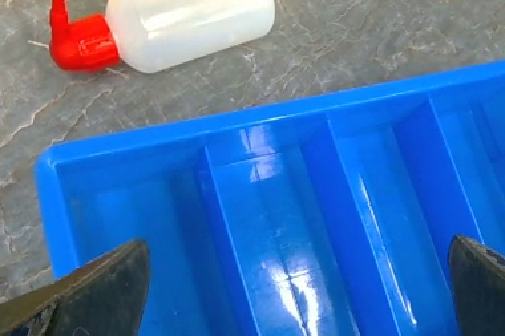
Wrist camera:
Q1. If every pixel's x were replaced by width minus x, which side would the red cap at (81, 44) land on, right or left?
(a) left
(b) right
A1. b

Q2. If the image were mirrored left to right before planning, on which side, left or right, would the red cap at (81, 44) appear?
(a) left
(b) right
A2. b

